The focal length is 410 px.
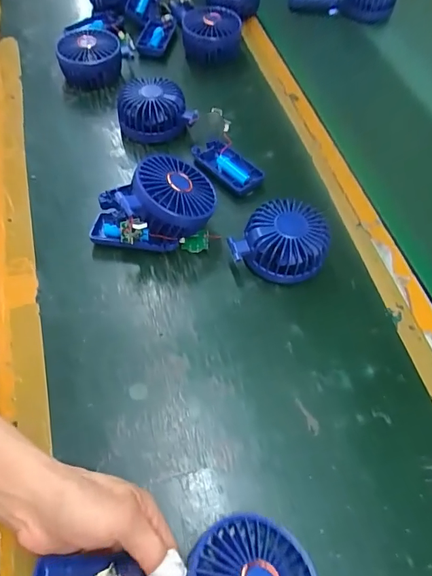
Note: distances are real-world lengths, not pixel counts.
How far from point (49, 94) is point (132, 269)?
0.330 metres

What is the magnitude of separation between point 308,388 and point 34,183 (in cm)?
39.6

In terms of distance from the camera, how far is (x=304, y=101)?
61.2 centimetres

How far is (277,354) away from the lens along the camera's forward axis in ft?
1.283

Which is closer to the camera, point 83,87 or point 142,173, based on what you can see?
point 142,173

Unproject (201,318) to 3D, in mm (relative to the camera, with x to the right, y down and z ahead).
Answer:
(-15, 32, 409)

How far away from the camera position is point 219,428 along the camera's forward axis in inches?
13.83

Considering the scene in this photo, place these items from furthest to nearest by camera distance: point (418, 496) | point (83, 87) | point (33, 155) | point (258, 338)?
point (83, 87), point (33, 155), point (258, 338), point (418, 496)

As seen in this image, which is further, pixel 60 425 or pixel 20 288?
pixel 20 288

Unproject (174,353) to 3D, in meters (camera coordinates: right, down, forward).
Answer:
(-0.039, 0.062, 0.382)

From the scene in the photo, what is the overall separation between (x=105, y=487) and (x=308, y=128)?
20.60 inches

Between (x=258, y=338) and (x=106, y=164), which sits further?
(x=106, y=164)

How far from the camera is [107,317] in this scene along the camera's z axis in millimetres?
400

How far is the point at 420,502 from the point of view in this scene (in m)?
0.326

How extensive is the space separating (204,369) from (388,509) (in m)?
0.187

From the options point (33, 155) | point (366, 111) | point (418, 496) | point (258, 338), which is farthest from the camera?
point (366, 111)

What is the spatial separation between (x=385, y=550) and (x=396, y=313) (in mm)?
218

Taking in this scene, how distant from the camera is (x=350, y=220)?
0.492 meters

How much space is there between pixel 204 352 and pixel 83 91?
1.468ft

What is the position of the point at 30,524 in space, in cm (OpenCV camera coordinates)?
(-11.2, 14.3, 23.2)

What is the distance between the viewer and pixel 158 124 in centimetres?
53.7

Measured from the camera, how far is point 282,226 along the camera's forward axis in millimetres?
428

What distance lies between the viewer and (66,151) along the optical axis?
1.752 feet
